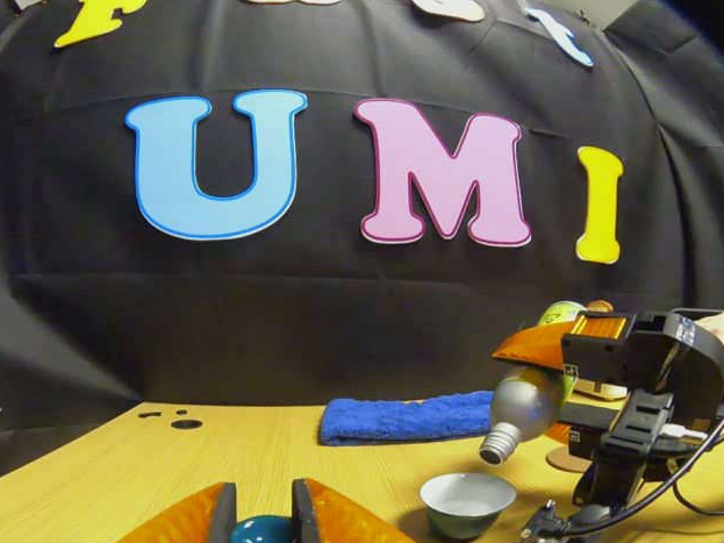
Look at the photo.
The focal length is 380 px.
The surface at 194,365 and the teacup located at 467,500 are fifty-six centimetres apart.
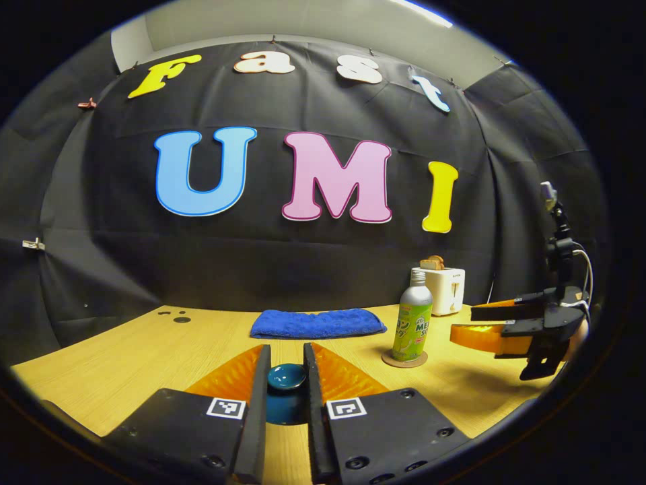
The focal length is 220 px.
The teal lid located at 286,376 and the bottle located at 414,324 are thirty-two centimetres apart.
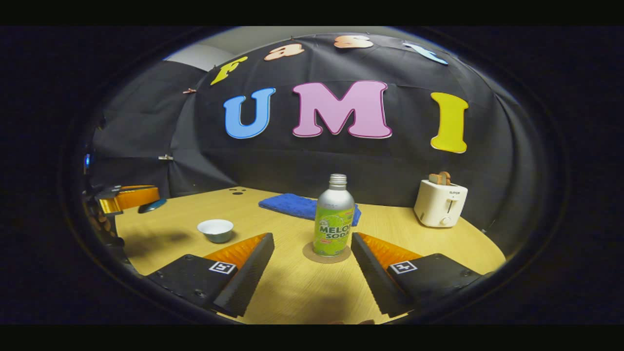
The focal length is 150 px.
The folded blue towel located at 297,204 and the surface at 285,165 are twenty-one centimetres apart.
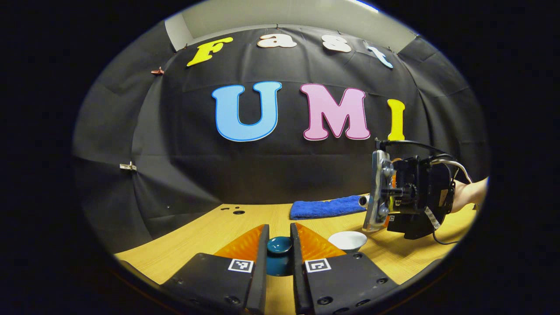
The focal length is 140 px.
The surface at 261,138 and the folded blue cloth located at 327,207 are forty-four centimetres apart.
